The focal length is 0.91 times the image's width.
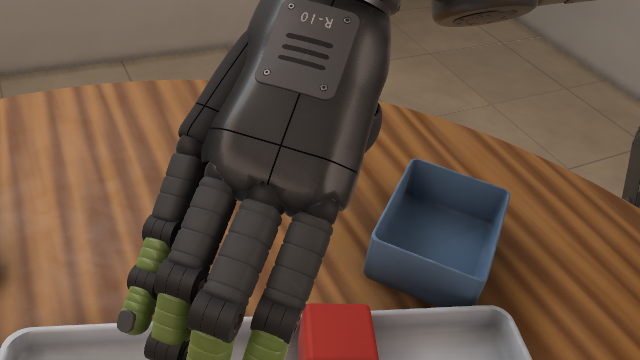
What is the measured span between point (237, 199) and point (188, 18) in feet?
6.694

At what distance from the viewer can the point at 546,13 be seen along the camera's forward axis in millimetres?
2657

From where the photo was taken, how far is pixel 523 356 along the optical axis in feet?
1.456

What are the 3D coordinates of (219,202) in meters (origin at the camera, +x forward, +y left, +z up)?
(0.226, 0.039, -0.009)

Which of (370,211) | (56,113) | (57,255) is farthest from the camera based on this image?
(56,113)

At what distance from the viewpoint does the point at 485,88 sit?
2.278 metres

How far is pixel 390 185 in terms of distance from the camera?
0.621 metres

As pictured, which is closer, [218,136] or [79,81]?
[218,136]

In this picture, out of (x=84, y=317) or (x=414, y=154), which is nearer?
(x=84, y=317)

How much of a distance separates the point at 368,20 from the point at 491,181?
44.4 centimetres

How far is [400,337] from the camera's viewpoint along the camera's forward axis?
0.468 meters

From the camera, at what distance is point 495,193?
1.852ft

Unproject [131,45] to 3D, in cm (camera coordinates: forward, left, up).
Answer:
(209.6, 67.6, 48.2)

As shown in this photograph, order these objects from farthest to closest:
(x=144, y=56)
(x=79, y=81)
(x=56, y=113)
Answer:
1. (x=144, y=56)
2. (x=79, y=81)
3. (x=56, y=113)

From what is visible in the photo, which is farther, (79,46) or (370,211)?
(79,46)

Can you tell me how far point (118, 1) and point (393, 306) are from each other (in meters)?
1.801

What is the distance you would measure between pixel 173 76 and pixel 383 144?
1555 mm

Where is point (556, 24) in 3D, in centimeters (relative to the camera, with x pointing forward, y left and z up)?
(262.1, -106.1, 69.7)

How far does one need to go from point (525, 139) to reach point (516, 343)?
1.701 m

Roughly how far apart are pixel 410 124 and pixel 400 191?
6.97 inches

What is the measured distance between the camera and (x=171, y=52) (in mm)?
2186

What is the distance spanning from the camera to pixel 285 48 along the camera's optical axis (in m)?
0.238

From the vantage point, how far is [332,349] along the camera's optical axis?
0.394 m
